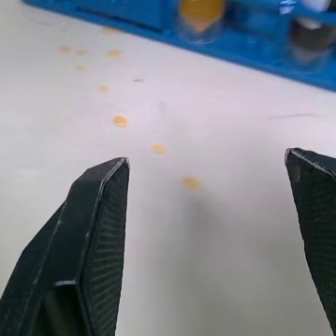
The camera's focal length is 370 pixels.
closest to cam between the spot at pixel (272, 2) and the rack at (252, 48)? Reply in plain English. Answer: From the camera's viewpoint, the closer of the spot at pixel (272, 2) and the rack at (252, 48) is the spot at pixel (272, 2).
How far off is the spot at pixel (99, 14) from whoever took this picture (centimeters)? Reply in plain English. Answer: The distance from the camera to the spot at pixel (99, 14) comes out to 24.4 centimeters.
distance camera the spot at pixel (254, 47)
Measure in centimeters. Reply in plain English. Answer: The scene depth at the spot at pixel (254, 47) is 23.1 centimeters.
How far is the spot at pixel (297, 20) from me, looking through this camera (centimeters)? Reply in plain English. Answer: The spot at pixel (297, 20) appears at a camera distance of 19.7 centimeters.
Under 10 centimeters from the camera, the spot at pixel (64, 58)? Answer: no
